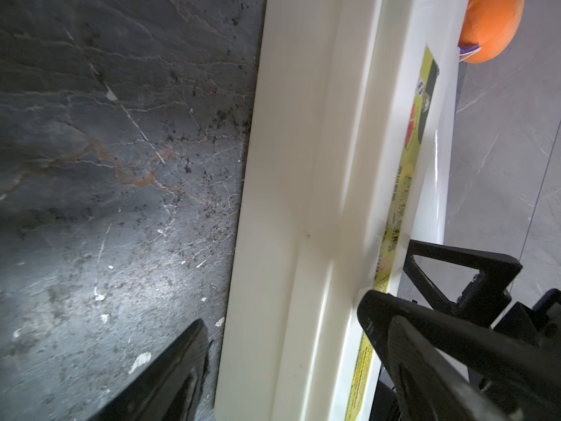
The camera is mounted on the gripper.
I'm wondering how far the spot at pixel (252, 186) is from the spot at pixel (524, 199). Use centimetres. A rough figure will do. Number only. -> 64
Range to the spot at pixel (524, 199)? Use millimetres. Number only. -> 474
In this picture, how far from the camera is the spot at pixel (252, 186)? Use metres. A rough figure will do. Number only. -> 0.16
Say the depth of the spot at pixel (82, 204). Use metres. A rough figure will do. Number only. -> 0.12
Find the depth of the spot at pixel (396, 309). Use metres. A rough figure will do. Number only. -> 0.09
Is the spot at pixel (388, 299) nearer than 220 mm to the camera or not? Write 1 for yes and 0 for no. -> 1
